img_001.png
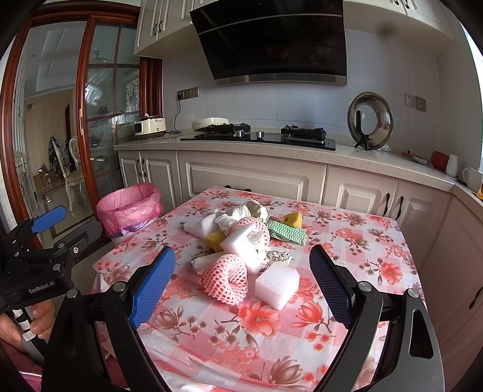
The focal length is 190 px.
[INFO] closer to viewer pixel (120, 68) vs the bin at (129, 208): bin at (129, 208)
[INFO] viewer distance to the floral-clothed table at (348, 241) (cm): 45.2
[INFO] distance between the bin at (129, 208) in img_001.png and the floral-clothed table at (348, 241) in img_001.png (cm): 64.3
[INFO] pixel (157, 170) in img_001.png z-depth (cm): 107.5
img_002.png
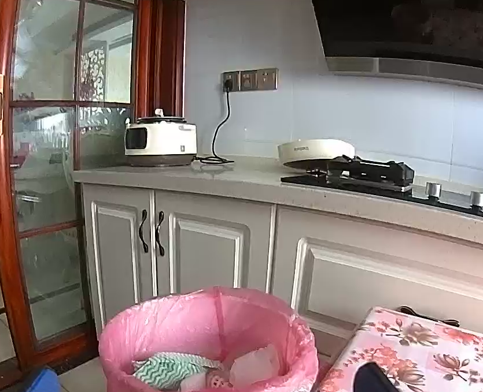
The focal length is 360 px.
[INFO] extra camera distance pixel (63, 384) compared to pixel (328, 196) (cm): 42.1
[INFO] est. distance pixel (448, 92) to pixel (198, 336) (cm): 108.5
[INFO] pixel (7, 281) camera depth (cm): 106.4
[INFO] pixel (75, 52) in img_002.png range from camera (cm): 128.0
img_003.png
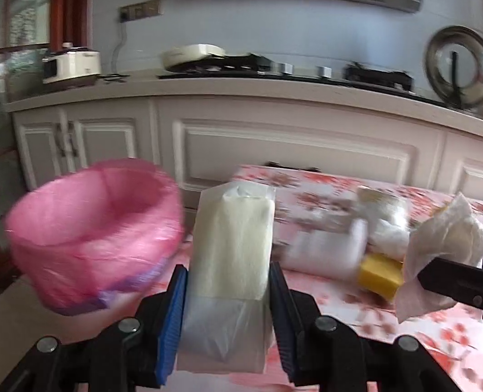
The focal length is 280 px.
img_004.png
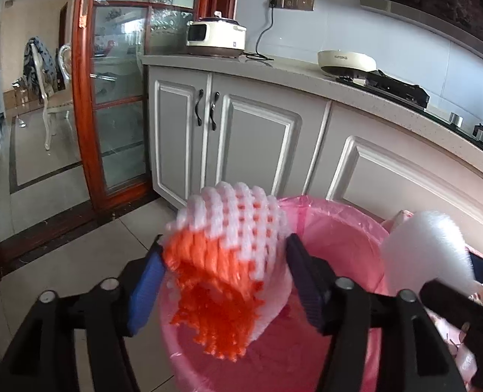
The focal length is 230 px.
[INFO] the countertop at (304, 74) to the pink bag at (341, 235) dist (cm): 38.4
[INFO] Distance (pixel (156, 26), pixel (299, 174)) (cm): 101.8
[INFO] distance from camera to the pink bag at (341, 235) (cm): 25.6
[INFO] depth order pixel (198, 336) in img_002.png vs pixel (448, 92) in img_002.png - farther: pixel (448, 92) in img_002.png
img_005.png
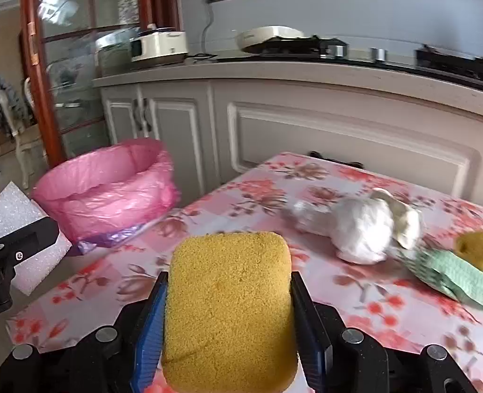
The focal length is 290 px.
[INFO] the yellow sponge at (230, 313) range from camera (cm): 9.8
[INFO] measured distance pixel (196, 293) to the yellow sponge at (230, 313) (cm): 1.5
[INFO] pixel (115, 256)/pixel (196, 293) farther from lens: pixel (115, 256)
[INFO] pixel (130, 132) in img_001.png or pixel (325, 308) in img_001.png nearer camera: pixel (325, 308) in img_001.png
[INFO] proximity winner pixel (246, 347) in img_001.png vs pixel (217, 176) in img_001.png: pixel (246, 347) in img_001.png
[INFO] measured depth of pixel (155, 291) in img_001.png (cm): 8.5
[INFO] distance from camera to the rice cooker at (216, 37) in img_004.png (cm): 79.9
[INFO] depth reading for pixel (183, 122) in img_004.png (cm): 80.6
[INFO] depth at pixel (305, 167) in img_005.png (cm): 56.9
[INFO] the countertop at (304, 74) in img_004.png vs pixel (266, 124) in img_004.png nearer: countertop at (304, 74) in img_004.png
